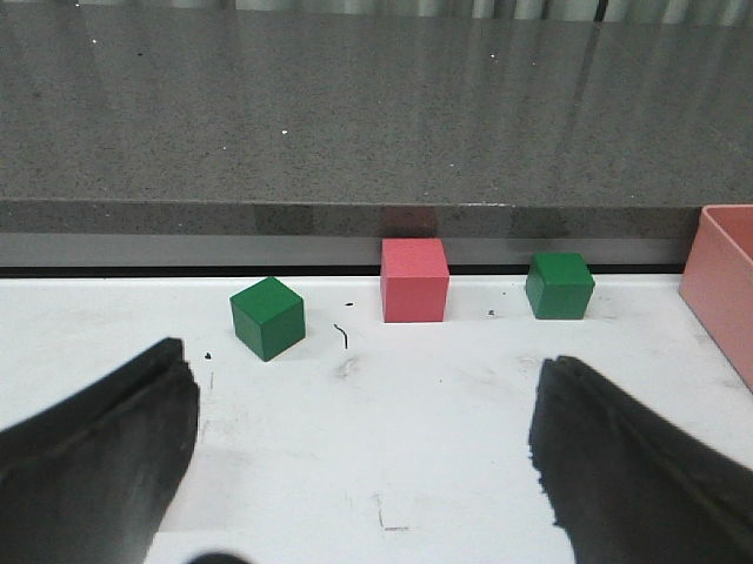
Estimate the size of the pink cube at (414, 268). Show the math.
Actual size ≈ 8.2 cm
Endpoints: (414, 239), (414, 321)
Size in pixels = 321 - 239 = 82 px
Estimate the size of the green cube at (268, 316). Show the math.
Actual size ≈ 6.6 cm
Endpoints: (252, 285), (285, 349)
Size in pixels = √((285 - 252)² + (349 - 285)²) = 72 px
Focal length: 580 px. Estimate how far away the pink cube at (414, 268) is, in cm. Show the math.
Depth = focal length × actual size / size in pixels = 580 × 8.2 / 82 = 58.0 cm
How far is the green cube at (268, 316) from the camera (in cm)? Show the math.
Depth = focal length × actual size / size in pixels = 580 × 6.6 / 72 = 53.2 cm
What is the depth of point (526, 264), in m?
0.631
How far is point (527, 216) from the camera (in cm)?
58.6
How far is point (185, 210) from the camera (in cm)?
56.6
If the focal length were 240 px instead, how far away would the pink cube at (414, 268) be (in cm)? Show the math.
Depth = focal length × actual size / size in pixels = 240 × 8.2 / 82 = 24.0 cm
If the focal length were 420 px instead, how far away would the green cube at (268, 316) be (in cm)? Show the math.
Depth = focal length × actual size / size in pixels = 420 × 6.6 / 72 = 38.5 cm
